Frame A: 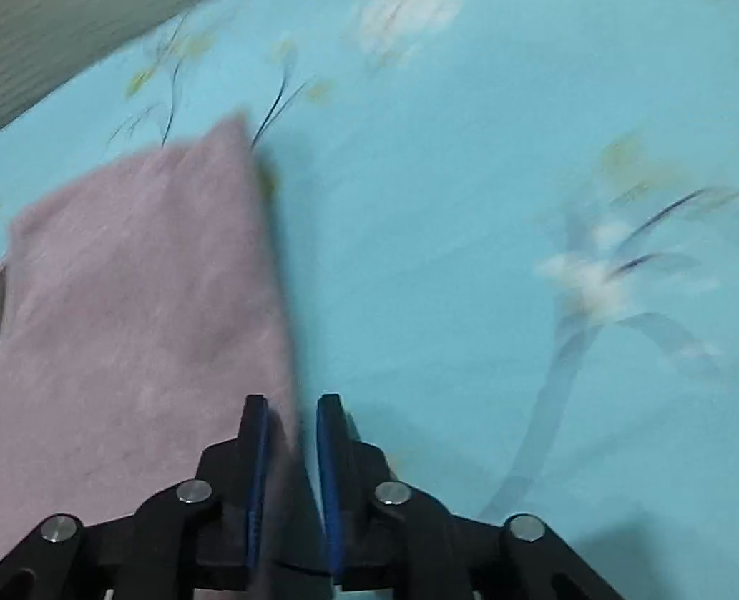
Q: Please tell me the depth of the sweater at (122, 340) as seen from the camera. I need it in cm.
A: 15.9
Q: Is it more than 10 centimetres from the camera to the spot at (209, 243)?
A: Yes.
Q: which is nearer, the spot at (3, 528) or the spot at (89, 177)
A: spot at (3, 528)
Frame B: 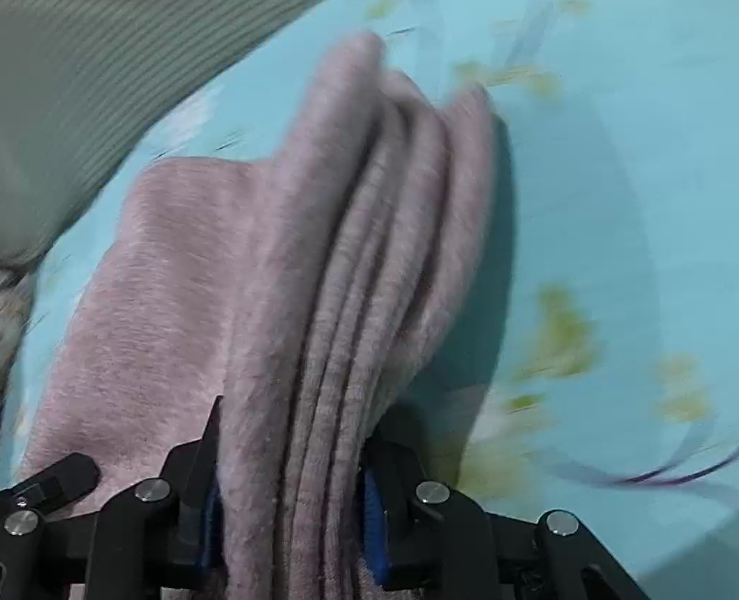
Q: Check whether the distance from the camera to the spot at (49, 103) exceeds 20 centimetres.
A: Yes.
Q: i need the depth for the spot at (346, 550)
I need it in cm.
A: 8.6
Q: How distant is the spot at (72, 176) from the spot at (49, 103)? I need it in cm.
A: 12.4
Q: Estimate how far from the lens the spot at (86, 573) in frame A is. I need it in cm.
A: 5.4
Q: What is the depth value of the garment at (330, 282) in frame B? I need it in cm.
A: 9.5
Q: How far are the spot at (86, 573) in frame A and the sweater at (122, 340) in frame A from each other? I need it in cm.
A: 12.1
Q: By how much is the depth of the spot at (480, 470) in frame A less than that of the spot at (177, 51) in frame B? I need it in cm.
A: 24.1
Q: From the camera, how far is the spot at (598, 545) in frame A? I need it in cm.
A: 10.2
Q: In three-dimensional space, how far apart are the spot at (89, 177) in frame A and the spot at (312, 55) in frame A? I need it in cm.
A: 14.0
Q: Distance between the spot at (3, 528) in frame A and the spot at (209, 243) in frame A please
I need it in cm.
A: 17.1
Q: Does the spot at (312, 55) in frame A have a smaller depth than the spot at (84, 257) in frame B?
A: Yes.
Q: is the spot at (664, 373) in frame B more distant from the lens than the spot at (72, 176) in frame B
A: No.
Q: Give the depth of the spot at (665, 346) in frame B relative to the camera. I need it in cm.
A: 9.4
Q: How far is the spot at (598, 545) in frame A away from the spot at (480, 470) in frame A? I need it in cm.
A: 4.5
